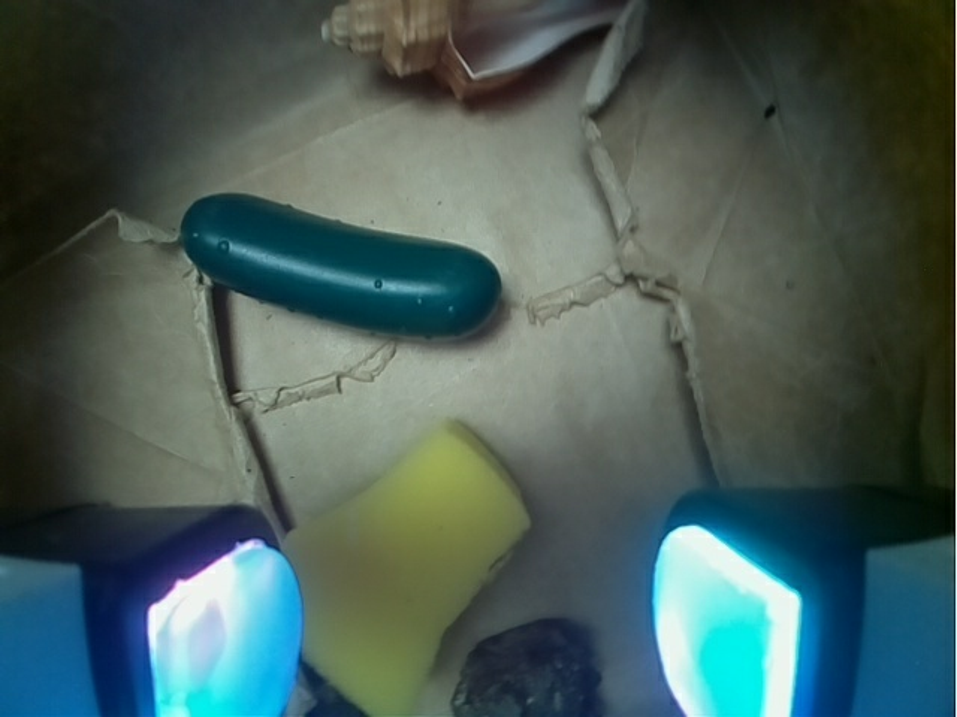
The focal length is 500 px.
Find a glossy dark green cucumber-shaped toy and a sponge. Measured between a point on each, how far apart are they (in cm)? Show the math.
Glossy dark green cucumber-shaped toy: pixel (380, 283), depth ~ 10.2 cm
Sponge: pixel (391, 566), depth ~ 9.6 cm
Gap across the image ~ 5.7 cm
Depth gap = 10.2 - 9.6 = 0.6 cm
Straight-line distance = sqrt(gap across the image**2 + depth gap**2) = sqrt(5.7**2 + 0.6**2) = 5.7 cm
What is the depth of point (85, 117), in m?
0.117
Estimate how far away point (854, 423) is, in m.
0.116
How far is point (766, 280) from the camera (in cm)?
11.9
